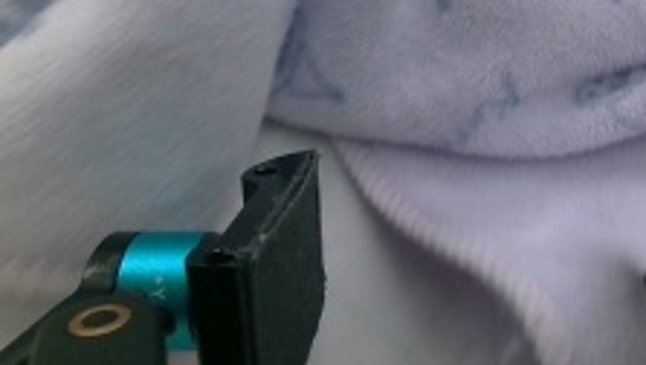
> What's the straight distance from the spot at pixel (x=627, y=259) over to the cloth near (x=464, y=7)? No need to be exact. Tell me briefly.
Around 50 millimeters, point to point.
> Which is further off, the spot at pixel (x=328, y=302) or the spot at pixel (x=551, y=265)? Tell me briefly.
Farther: the spot at pixel (x=328, y=302)
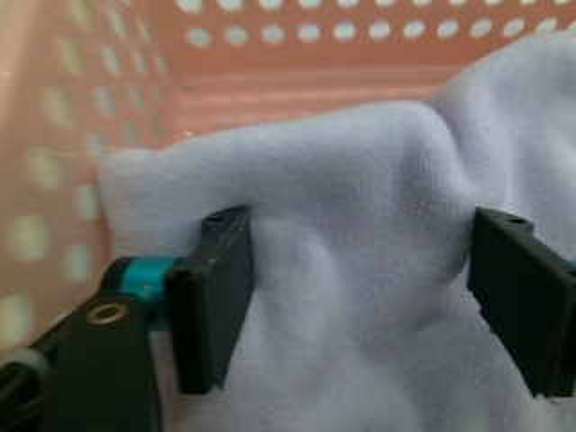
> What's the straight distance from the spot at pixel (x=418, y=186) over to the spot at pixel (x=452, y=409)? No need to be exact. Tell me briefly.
Around 60 millimeters, point to point.
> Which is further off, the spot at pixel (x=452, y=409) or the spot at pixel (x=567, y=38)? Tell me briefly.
Farther: the spot at pixel (x=567, y=38)
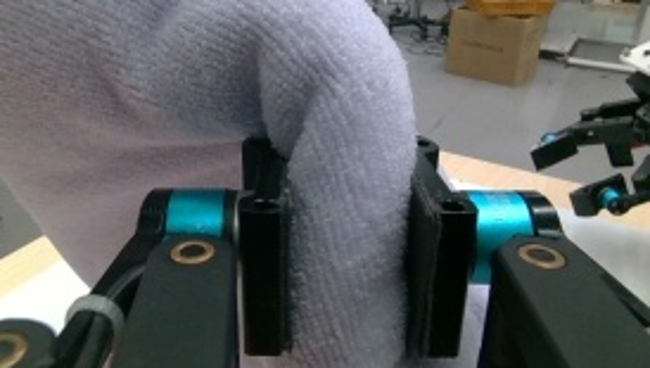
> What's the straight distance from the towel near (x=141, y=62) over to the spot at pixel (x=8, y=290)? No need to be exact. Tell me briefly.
Around 416 millimeters, point to point.
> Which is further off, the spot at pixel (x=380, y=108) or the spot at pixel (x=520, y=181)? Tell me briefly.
Farther: the spot at pixel (x=520, y=181)
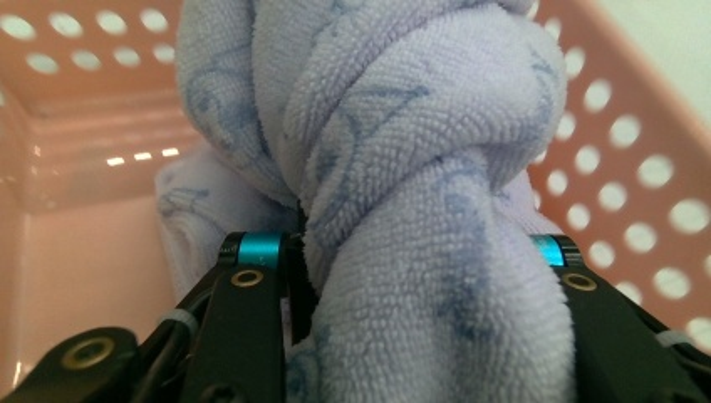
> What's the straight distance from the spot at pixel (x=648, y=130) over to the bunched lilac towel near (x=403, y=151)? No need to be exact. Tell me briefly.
Around 92 millimeters, point to point.
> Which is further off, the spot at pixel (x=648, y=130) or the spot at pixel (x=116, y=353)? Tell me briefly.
Farther: the spot at pixel (x=648, y=130)
